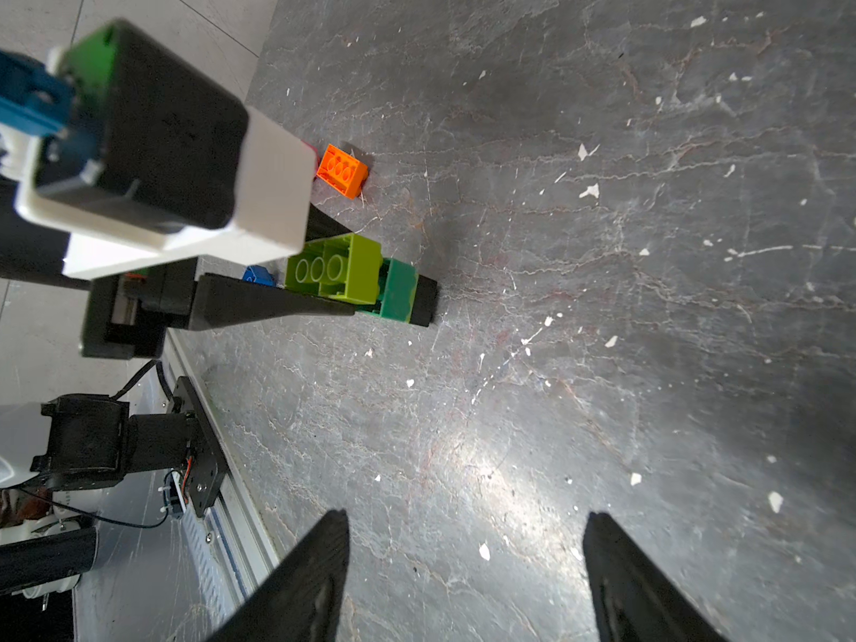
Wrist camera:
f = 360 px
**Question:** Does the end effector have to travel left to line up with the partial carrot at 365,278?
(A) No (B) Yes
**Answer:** B

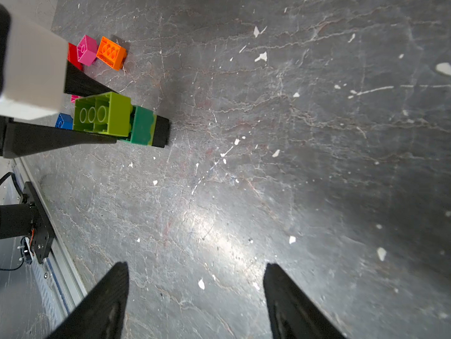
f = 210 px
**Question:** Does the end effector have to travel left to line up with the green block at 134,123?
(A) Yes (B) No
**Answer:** A

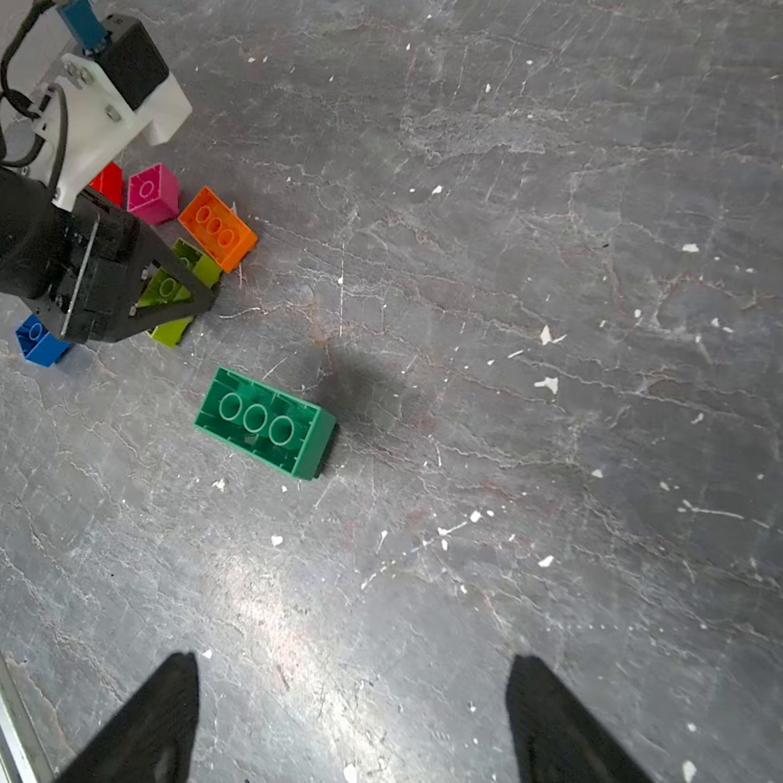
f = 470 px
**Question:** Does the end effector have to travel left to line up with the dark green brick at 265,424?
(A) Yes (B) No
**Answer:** A

